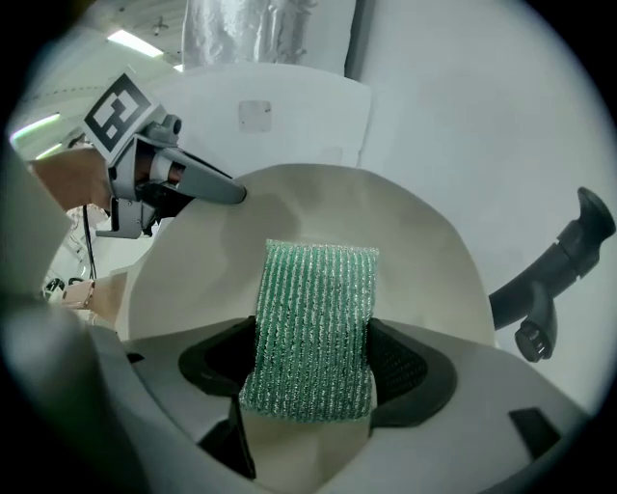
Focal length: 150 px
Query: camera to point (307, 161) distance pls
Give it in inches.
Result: About 11.8 inches
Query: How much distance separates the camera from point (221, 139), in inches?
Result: About 8.0 inches
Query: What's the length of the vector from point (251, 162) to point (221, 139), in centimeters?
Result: About 7.3 centimeters
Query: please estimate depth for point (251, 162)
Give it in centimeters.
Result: About 25.9 centimeters
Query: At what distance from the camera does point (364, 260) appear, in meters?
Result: About 0.094 meters
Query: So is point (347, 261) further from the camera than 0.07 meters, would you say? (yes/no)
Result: Yes
